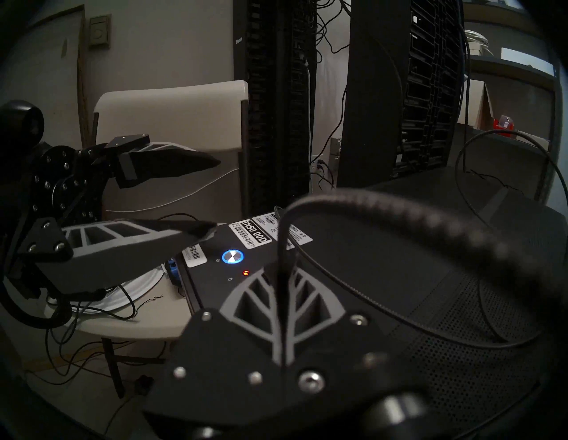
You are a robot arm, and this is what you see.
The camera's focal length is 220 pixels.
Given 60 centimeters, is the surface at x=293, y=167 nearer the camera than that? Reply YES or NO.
NO

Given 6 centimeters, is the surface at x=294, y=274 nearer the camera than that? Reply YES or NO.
NO

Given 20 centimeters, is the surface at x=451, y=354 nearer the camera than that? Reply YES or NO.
YES

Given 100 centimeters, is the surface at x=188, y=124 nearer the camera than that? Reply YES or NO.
YES

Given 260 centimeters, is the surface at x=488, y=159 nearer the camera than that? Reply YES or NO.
YES

